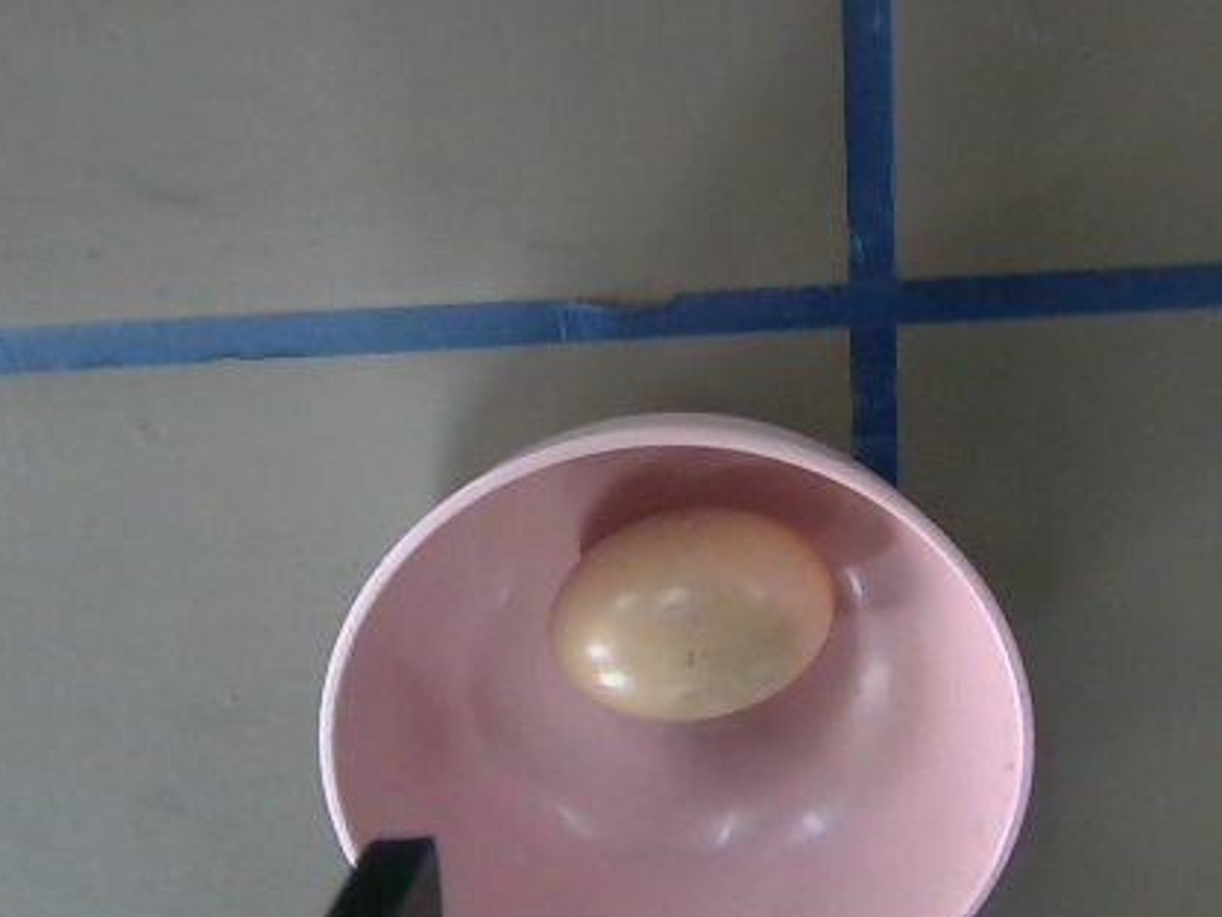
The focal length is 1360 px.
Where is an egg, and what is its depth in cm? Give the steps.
Pixel: (690, 616)
Opposite edges: (552, 613), (833, 613)
Apparent span = 833 - 552 = 281 px
Actual span: about 5.7 cm
Distance from the camera = focal length * actual span / apparent span = 1360 * 5.7 / 281 = 27.6 cm
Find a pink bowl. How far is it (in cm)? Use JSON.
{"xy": [663, 886], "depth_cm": 29.7}
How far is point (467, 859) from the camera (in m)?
0.28
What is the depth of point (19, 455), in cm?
29.3
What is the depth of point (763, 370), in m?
0.29
